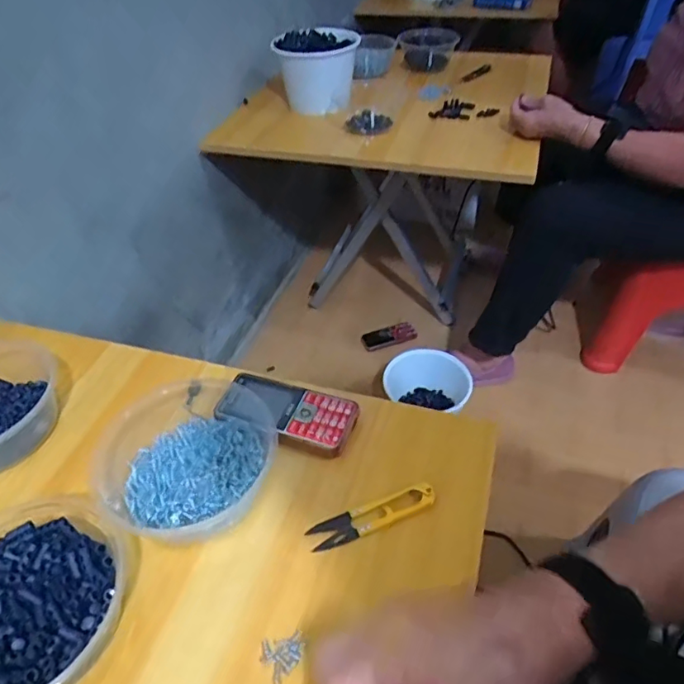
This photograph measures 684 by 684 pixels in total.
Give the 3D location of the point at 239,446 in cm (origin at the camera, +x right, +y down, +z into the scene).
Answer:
(-8.9, 9.1, 47.6)

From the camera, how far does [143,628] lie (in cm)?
38.7

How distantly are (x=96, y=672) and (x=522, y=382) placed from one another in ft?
3.405

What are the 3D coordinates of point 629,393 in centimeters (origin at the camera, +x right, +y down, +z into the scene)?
(64.9, 11.6, 123.6)

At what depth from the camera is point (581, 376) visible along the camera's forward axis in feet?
4.184

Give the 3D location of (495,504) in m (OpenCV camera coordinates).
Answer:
(0.271, 0.287, 0.973)

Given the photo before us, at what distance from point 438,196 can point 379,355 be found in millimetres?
631

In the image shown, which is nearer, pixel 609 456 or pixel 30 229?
pixel 30 229

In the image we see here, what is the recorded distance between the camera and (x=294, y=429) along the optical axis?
49.2 cm

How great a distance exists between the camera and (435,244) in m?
1.404

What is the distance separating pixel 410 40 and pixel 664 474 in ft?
3.662

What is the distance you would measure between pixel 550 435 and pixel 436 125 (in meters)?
0.717

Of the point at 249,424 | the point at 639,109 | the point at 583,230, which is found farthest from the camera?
the point at 583,230

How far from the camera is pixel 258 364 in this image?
49.74 inches

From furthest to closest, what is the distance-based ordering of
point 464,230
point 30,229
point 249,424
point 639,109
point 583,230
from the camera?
point 464,230 → point 583,230 → point 639,109 → point 30,229 → point 249,424

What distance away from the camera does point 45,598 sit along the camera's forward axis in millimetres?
374

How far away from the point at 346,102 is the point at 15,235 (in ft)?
2.148

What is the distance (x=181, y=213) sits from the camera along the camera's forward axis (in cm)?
103.8

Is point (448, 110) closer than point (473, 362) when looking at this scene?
Yes

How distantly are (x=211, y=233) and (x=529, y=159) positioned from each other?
63.5cm

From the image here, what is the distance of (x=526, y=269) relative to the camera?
1.237 metres

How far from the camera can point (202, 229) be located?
110.5cm

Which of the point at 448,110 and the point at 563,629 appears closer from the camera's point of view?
the point at 563,629
